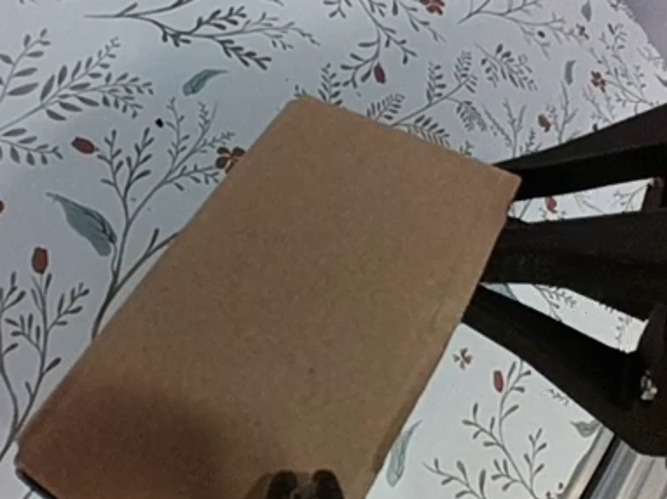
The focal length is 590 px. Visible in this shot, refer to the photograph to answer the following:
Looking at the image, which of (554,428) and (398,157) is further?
(554,428)

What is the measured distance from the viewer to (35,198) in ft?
0.666

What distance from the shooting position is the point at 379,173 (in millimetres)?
130

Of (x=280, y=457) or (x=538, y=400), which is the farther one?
(x=538, y=400)

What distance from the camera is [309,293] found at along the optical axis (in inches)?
4.59

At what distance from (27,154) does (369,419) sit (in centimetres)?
17.0

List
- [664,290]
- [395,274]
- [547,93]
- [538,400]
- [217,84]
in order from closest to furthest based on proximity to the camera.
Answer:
[664,290] < [395,274] < [217,84] < [538,400] < [547,93]

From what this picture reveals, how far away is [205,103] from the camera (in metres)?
0.248

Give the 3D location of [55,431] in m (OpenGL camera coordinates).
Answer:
(-0.049, -0.033, -0.094)

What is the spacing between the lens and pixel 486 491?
0.267 metres

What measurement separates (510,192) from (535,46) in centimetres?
30.0

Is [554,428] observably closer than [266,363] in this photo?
No

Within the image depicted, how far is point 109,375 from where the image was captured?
102 millimetres

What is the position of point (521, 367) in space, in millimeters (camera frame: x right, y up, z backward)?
(97, -62, -297)

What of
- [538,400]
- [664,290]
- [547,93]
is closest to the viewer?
[664,290]

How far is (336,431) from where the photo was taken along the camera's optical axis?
0.353 ft

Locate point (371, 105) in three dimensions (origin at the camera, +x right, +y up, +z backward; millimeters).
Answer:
(19, 72, -293)

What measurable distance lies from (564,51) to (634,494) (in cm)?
31.0

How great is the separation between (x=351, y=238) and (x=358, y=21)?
0.220 m

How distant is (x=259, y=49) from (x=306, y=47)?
27 mm

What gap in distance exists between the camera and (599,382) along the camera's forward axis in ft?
0.426

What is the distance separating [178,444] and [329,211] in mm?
56

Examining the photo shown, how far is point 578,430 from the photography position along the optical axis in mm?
307
